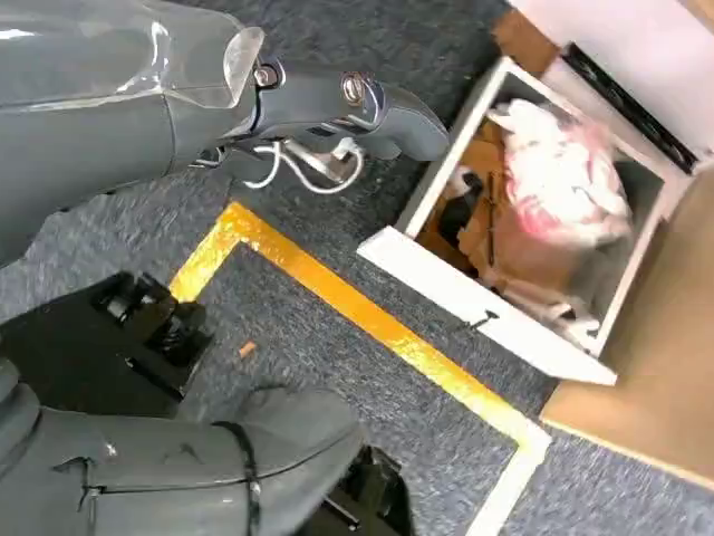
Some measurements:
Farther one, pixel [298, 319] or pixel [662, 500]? Pixel [662, 500] is deeper.
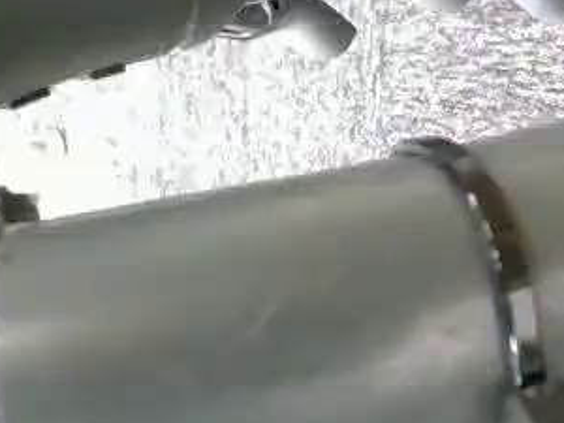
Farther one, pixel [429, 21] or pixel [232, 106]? Pixel [232, 106] is deeper.
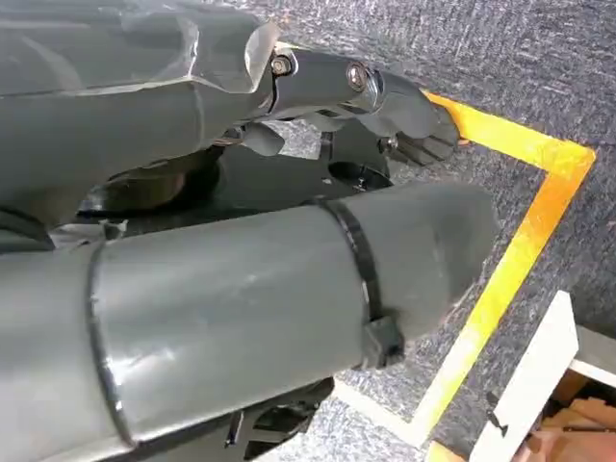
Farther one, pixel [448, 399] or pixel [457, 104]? Pixel [448, 399] is deeper.
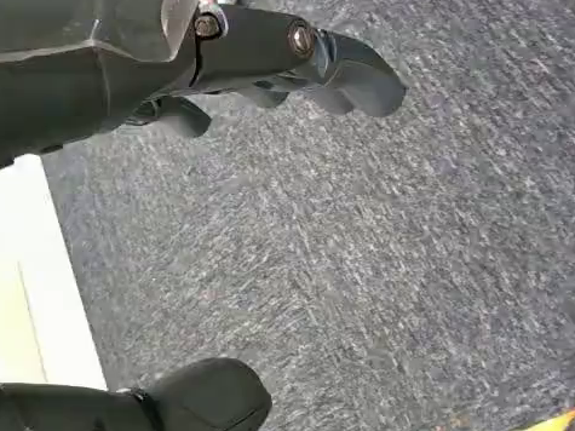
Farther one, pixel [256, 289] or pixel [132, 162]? Pixel [132, 162] is deeper.
